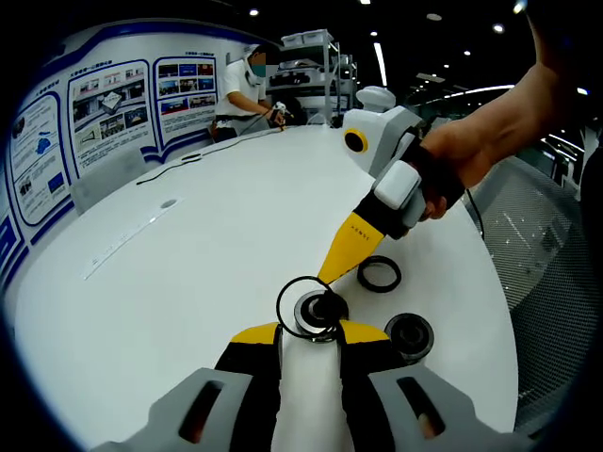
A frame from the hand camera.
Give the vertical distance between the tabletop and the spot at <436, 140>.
5.3in

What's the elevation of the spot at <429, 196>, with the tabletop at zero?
3.2in

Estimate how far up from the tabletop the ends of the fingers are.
1.4in

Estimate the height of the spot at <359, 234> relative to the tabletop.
3.0in

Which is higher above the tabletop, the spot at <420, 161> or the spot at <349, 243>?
The spot at <420, 161>

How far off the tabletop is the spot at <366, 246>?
2.8in

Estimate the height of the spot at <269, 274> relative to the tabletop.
0.0in

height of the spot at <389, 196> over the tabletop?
3.9in

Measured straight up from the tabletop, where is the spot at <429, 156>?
4.7in

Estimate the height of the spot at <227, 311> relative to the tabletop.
0.0in

